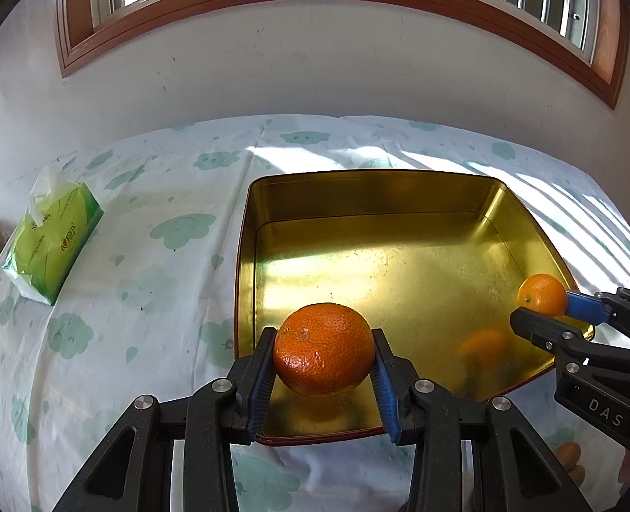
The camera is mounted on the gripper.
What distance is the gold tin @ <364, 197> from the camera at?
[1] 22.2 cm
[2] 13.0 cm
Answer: 1
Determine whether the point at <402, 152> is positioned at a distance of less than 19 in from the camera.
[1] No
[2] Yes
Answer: 2
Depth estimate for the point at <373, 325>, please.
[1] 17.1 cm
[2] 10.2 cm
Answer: 1
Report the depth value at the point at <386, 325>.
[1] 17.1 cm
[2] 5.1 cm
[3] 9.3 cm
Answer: 1
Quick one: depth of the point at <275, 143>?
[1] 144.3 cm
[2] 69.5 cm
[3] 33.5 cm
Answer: 3
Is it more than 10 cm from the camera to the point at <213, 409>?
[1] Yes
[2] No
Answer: 2
